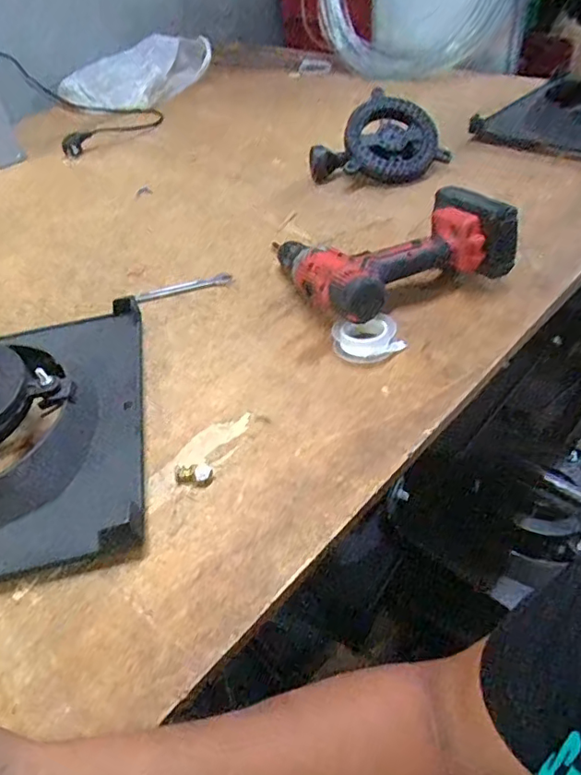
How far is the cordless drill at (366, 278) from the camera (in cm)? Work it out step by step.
Edges: (294, 287), (518, 213)
True size ≈ 25.5 cm
Size in the image = √((518 − 294)² + (287 − 213)²) = 236 px
Focal length ≈ 540 px
Distance = focal length × true size ÷ size in the image = 540 × 25.5 ÷ 236 = 58.3 cm
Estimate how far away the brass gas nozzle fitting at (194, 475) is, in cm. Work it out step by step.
Edges: (175, 477), (213, 474)
True size ≈ 3.1 cm
Size in the image = √((213 − 175)² + (477 − 474)²) = 38 px
Distance = focal length × true size ÷ size in the image = 540 × 3.1 ÷ 38 = 44.1 cm
